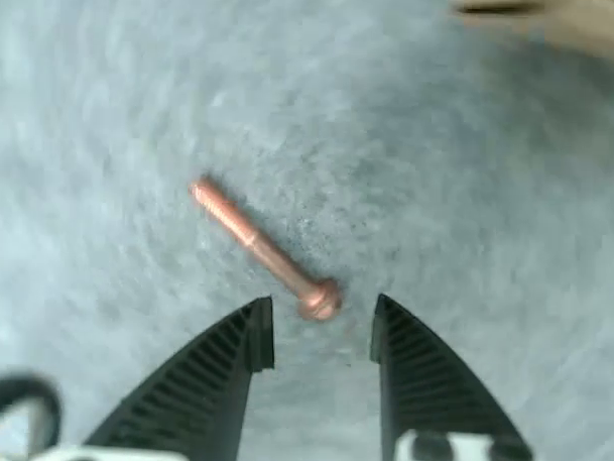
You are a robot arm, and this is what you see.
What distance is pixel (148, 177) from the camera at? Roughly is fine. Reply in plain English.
The depth of pixel (148, 177) is 17cm.
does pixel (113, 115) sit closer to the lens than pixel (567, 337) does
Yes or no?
yes
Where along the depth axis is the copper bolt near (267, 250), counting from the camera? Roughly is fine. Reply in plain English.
The copper bolt near (267, 250) has a depth from the camera of 18cm.
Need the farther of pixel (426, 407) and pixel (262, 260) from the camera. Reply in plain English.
Measured from the camera, the farther of pixel (426, 407) and pixel (262, 260) is pixel (262, 260).
